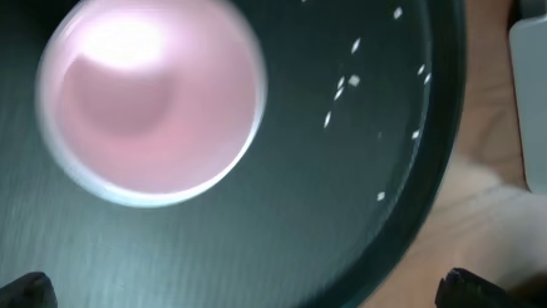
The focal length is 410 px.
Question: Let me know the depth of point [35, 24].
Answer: 0.184 meters

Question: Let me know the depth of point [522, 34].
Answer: 0.342 meters

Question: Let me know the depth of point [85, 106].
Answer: 0.195 meters

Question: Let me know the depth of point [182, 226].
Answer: 0.239 meters

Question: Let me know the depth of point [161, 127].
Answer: 0.206 meters

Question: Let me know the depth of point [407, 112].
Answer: 0.307 meters

